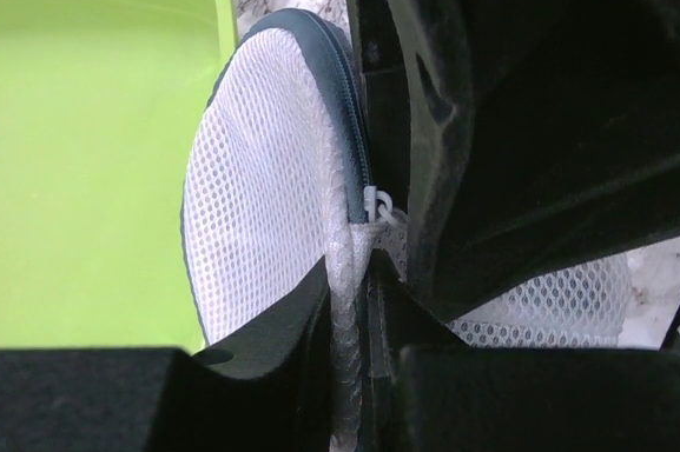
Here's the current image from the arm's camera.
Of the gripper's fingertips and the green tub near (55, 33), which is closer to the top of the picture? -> The green tub near (55, 33) is closer to the top edge than the gripper's fingertips.
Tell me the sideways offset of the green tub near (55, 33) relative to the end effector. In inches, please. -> 8.7 inches to the left, roughly.
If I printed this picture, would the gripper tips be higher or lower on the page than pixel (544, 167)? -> In the picture, the gripper tips appear lower than pixel (544, 167).
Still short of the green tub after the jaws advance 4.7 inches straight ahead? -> Yes.
